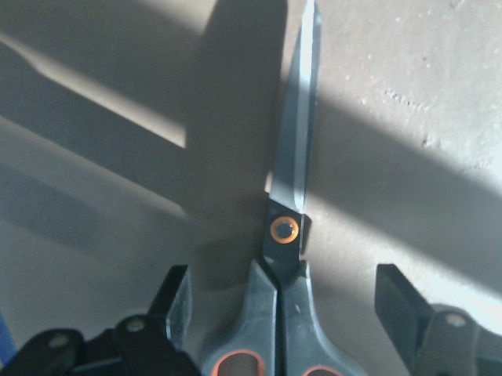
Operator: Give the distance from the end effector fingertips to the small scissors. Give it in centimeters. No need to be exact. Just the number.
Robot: 2
